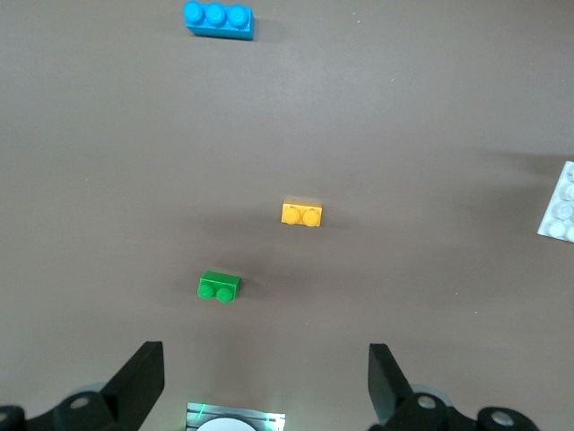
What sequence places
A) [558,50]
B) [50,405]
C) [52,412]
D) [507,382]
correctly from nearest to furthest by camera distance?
[52,412], [558,50], [507,382], [50,405]

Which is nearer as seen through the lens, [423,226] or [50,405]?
[423,226]

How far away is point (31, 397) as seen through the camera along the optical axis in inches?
28.01

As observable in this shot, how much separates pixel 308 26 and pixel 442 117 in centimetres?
25.3

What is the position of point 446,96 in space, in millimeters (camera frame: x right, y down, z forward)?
(247, -194, 545)

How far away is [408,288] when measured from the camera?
62.8 centimetres

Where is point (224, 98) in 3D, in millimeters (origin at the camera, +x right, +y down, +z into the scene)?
(-104, -194, 556)

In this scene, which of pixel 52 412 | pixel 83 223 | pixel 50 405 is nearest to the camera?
pixel 52 412

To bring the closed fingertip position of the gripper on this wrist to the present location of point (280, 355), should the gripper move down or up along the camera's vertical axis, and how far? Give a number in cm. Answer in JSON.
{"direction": "down", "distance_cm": 20.0}

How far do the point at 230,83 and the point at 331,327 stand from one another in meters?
0.462

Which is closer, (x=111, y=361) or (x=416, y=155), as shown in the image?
(x=416, y=155)

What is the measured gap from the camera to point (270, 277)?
0.631 m

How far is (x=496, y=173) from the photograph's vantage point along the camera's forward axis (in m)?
0.573

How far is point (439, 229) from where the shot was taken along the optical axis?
59.9cm

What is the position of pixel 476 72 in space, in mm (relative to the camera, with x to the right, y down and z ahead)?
(290, -228, 535)

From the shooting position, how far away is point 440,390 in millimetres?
679

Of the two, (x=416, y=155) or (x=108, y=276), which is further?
(x=108, y=276)

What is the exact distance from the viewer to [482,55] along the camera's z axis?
20.83 inches

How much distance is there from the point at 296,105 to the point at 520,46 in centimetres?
35.2

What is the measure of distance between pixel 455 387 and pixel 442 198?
1.250 feet

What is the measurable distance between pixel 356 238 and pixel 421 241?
0.376 ft

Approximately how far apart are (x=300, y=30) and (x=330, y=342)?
1.777 ft

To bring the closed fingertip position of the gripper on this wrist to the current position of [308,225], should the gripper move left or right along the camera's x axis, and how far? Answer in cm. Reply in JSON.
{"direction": "right", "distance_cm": 4.2}

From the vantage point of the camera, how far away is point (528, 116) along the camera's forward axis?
1.802 feet

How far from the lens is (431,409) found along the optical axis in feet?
0.332

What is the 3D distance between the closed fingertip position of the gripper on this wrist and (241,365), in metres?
0.567

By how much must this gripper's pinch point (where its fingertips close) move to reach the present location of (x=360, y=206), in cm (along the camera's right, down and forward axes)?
(13.0, -8.5, 42.9)
